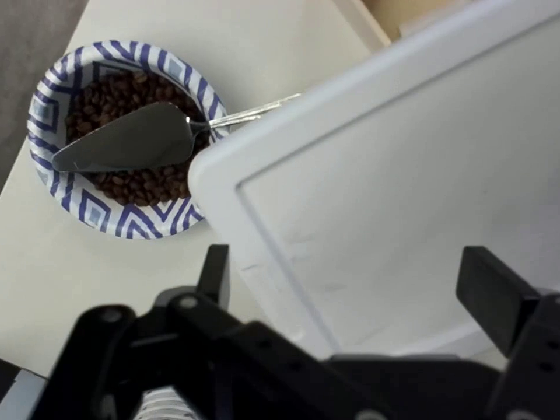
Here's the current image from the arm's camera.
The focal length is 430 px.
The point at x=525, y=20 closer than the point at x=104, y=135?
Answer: Yes.
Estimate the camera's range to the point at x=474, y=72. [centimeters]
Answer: 21.8
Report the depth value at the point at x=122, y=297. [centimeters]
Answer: 40.9
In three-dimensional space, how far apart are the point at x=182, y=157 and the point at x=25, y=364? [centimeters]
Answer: 30.2
